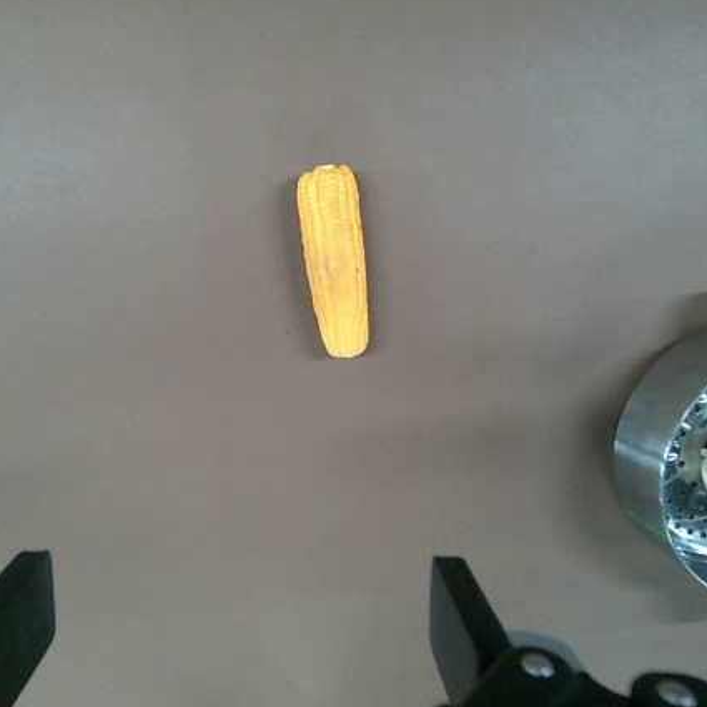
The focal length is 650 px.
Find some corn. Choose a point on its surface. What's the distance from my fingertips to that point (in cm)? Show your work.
Where the fingertips would meet: at (247, 571), depth ≈ 16.4 cm
Corn: at (328, 197), depth ≈ 50.1 cm
Forward = object depth - fingertip depth = 50.1 - 16.4 = 33.7 cm
Right of the fingertips ≈ 4.0 cm
Down from the fingertips ≈ -16.9 cm
Distance = √(forward² + right² + down²) = √(33.7² + 4.0² + (-16.9)²) = 37.9 cm
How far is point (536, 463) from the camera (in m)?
0.591
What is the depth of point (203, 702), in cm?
62.5
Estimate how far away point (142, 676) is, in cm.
61.9
